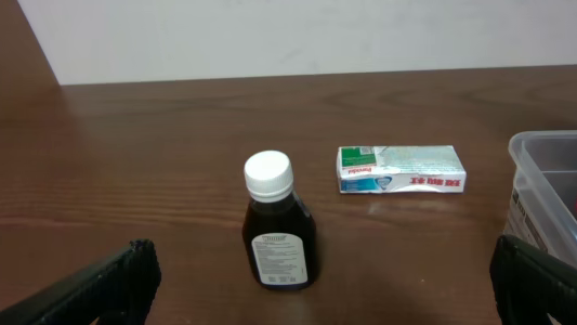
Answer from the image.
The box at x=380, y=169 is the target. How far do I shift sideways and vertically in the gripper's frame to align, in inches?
right 2.4 inches, then down 4.3 inches

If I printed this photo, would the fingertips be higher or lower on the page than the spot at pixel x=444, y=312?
higher

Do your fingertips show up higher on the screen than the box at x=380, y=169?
no

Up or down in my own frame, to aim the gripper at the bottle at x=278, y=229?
down

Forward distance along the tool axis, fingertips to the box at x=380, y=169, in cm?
approx. 21.3 centimeters

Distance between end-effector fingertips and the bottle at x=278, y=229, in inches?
approx. 5.6 inches

